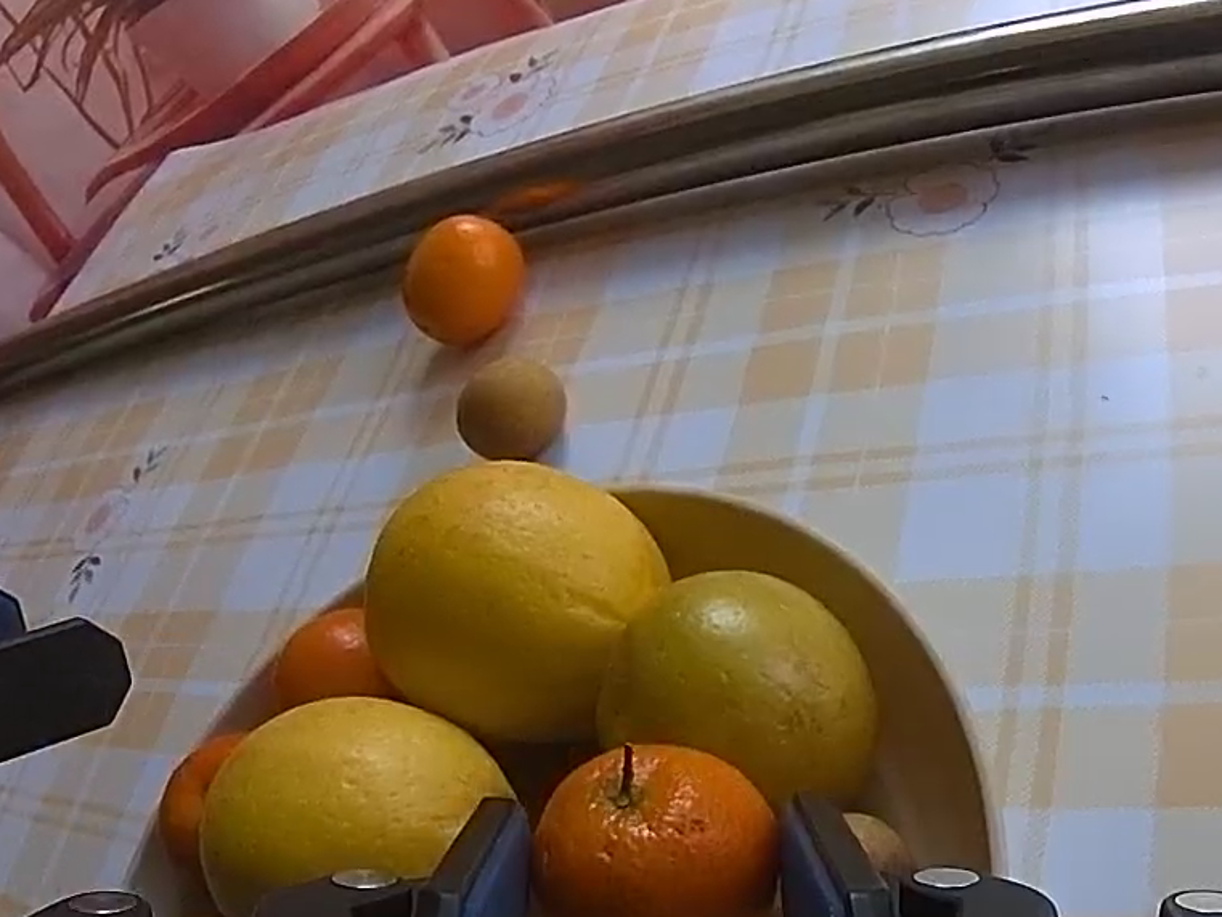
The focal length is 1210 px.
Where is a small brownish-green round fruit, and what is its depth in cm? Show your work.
Location: (514, 403)
Edge pixels: (456, 408), (566, 408)
Apparent size = 566 − 456 = 110 px
Actual size ≈ 2.9 cm
Depth = focal length × actual size / apparent size = 1210 × 2.9 / 110 = 31.9 cm
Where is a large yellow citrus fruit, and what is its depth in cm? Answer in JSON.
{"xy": [326, 787], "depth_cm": 19.8}
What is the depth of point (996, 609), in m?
0.22
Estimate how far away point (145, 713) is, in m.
0.34
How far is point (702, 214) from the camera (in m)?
0.35
